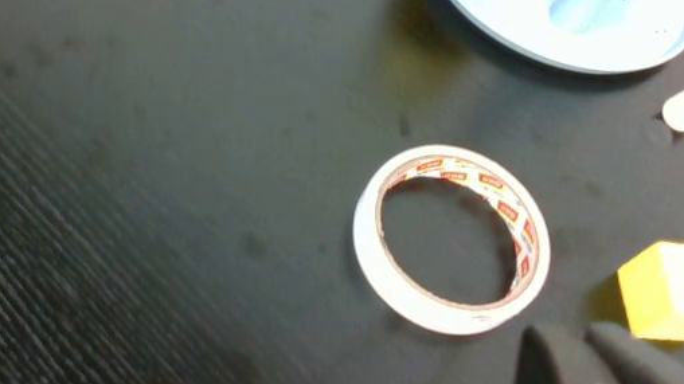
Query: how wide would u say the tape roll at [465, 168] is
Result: 3.4in
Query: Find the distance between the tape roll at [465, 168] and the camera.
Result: 15.7in
